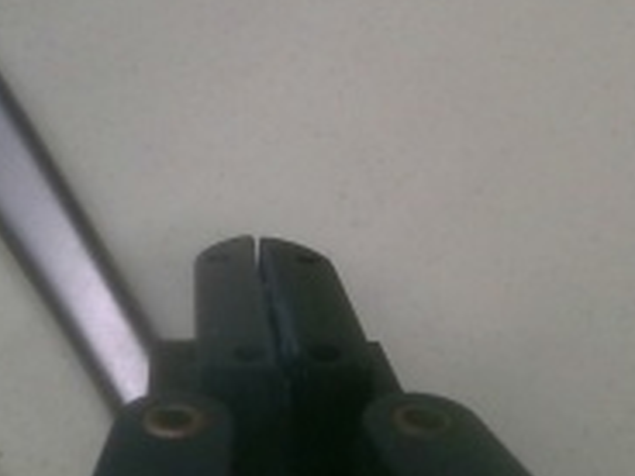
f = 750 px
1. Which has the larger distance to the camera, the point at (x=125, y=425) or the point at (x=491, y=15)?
I think the point at (x=491, y=15).
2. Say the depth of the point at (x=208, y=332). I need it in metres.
Around 0.080 metres.
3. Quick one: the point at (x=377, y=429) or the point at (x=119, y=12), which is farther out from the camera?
The point at (x=119, y=12) is further away.
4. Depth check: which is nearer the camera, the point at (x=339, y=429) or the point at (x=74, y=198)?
The point at (x=339, y=429), it seems.
